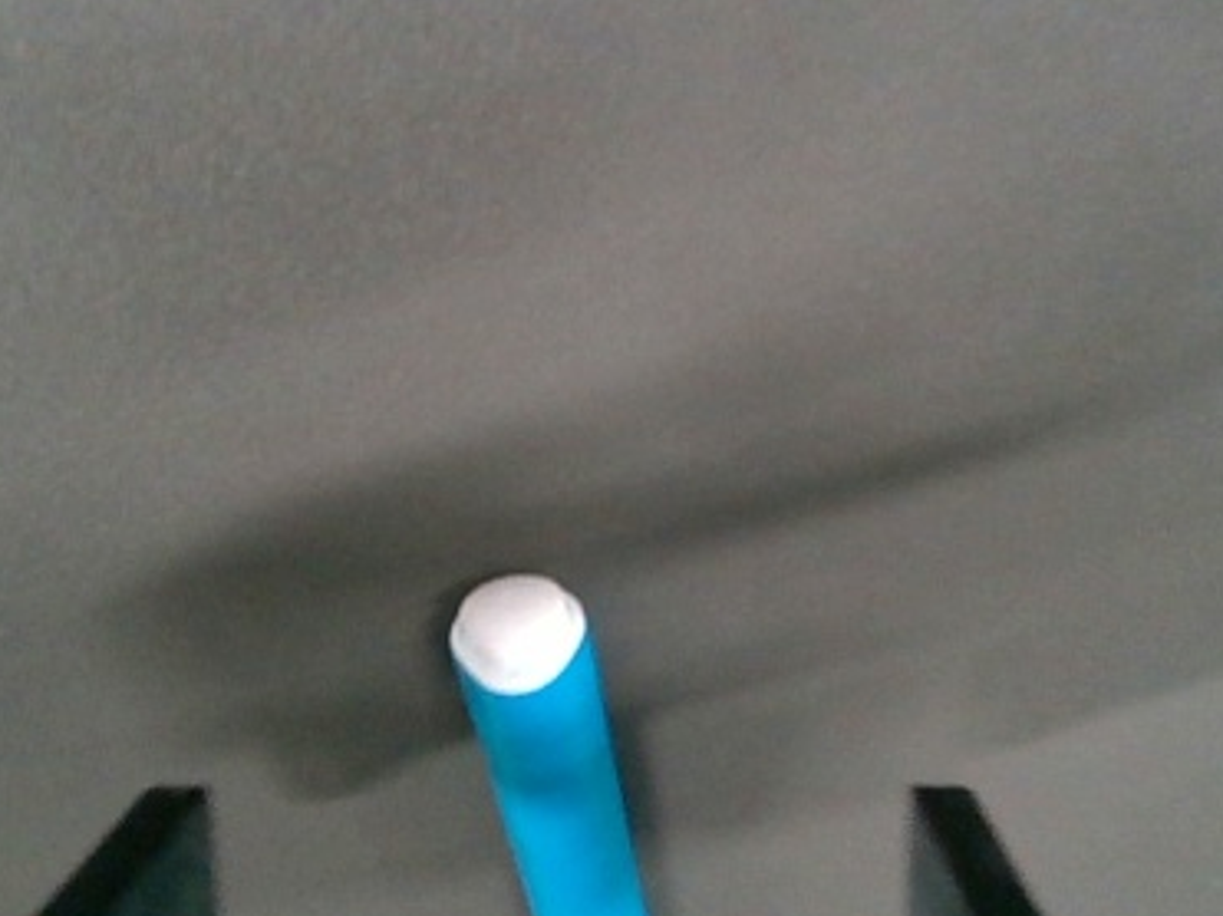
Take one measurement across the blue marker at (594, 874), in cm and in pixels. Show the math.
True size ~ 1.5 cm
Opposite edges: (524, 892), (636, 864)
Apparent size = sqrt((636 - 524)**2 + (892 - 864)**2) = 115 px
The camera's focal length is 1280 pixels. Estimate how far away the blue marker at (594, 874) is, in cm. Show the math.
Distance = focal length * true size / apparent size = 1280 * 1.5 / 115 = 16.7 cm
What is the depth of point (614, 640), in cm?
15.6
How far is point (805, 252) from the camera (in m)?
0.127
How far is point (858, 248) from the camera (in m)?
0.127
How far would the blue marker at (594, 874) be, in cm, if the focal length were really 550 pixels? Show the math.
Distance = focal length * true size / apparent size = 550 * 1.5 / 115 = 7.2 cm
